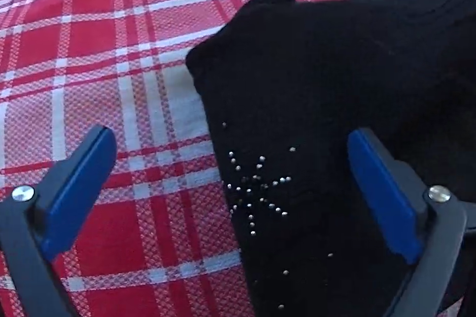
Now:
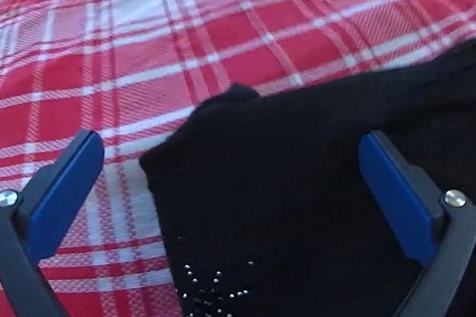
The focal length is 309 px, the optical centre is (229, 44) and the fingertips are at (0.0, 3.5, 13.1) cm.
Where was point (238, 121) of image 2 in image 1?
[279, 21]
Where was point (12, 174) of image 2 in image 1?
[41, 88]
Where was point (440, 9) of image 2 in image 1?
out of view
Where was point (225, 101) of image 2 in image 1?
[267, 3]
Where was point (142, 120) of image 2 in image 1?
[177, 36]
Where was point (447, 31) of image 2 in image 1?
out of view
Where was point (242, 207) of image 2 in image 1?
[282, 100]
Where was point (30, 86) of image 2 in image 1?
[59, 10]
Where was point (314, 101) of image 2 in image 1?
[343, 10]
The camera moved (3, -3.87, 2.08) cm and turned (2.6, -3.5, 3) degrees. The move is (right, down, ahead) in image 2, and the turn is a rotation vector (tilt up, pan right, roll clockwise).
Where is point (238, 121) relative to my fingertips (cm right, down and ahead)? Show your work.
Same point in image 1: (279, 21)
Lens distortion: small
Without the rotation = (279, 21) rotated by (-2.6, 3.5, -3) degrees = (298, 32)
Disparity in y = 32 - 121 = -89 px
Pixels from centre = 32 - 44 = -12 px
Depth = (focal length * move down - pixels from centre * move ahead) / disparity = (309 * (-3.87) - (-12) * 2.08) / (-89) = (-1195.83 - (-24.96)) / (-89) = -1170.87 / (-89) = 13.2 cm
Right of the camera = (x - centre x) * depth / focal length = (238 - 229) * 13.2 / 309 = 0.4 cm
Down from the camera = (y - centre y) * depth / focal length = (121 - 44) * 13.2 / 309 = 3.3 cm
From the fingertips = (right, down, depth) - fingertips = (0.4, 3.3, 13.2) - (0.0, 3.5, 13.1) = (0.4, -0.2, 0.1) cm
Between the fingers? yes
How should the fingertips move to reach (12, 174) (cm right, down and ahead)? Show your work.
Same point in image 1: (41, 88)
Lens distortion: too large to triangulate
Depth ~ 13.7 cm
Right of the camera ~ -12.8 cm
Down from the camera ~ 7.7 cm
From the fingertips = (right, down, depth) - fingertips = (-12.8, 7.7, 13.7) - (0.0, 3.5, 13.1) = (-12.8, 4.2, 0.6) cm
Between the fingers? no
